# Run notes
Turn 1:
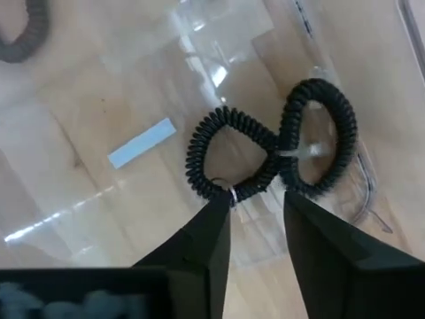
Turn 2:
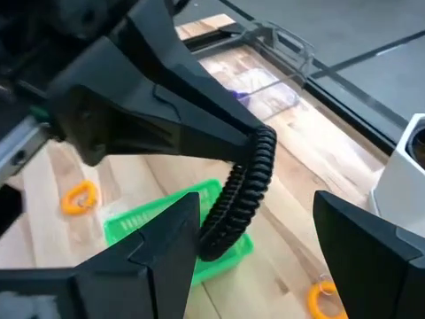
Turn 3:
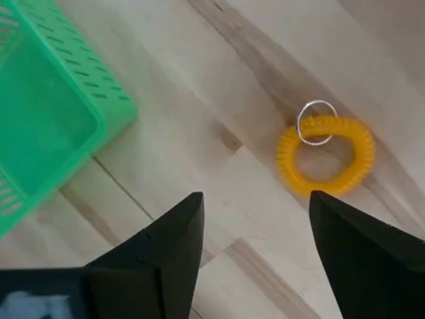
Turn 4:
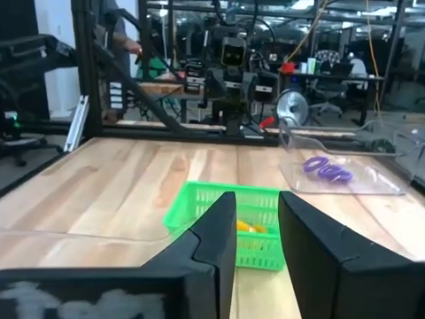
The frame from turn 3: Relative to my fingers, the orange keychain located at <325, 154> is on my right.
